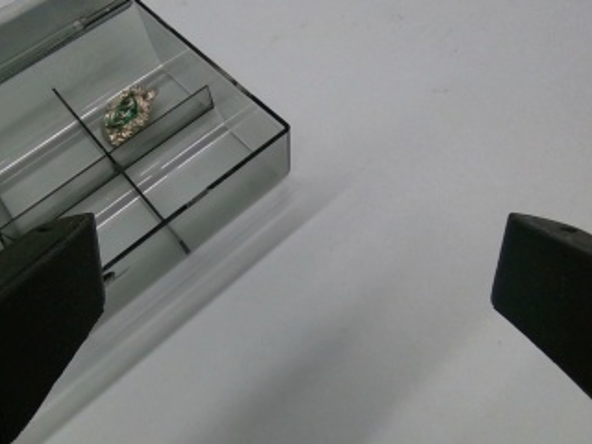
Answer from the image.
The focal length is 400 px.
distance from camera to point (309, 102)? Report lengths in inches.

approx. 8.8 inches

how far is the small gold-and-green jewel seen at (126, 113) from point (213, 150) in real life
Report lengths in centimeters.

approx. 5.6 centimeters

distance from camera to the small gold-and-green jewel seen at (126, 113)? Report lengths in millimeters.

approx. 216 millimeters

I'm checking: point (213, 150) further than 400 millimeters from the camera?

no

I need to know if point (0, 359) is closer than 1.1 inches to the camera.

no

